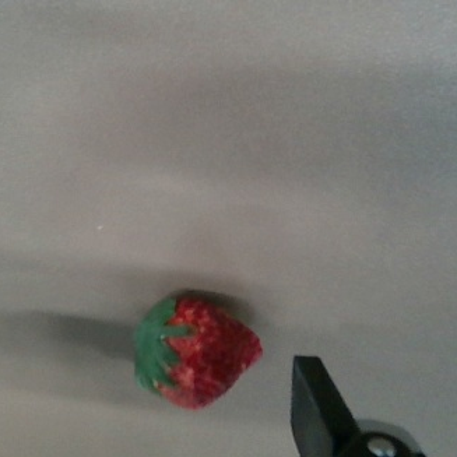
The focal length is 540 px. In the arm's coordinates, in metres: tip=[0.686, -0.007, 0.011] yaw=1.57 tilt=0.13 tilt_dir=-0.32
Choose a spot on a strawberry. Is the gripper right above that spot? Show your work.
Strawberry: pixel (193, 350)
Going straight down, the gripper lands at: (138, 366)
Error right in the picture ≈ 0.017 m
Error up in the picture ≈ 0.013 m
Picture right, in the arm's axes = (cos(yaw), sin(yaw)) = (cos(1.57), sin(1.57)) = (0.001, 1.000)
Picture up, in the arm's axes = (-sin(yaw), cos(yaw)) = (-1.000, 0.001)
Move = error right × picture right + error up × picture up = 0.017 × (0.001, 1.000) + 0.013 × (-1.000, 0.001) = (-0.013, 0.017) m
Goal = tip + move = (0.686, -0.007) + (-0.013, 0.017) = (0.673, 0.010) m
Distance to move = √((-0.013)² + 0.017²) = 0.021 m
Lined up (within 0.02 m)? 0.021 ≥ 0.02, so no
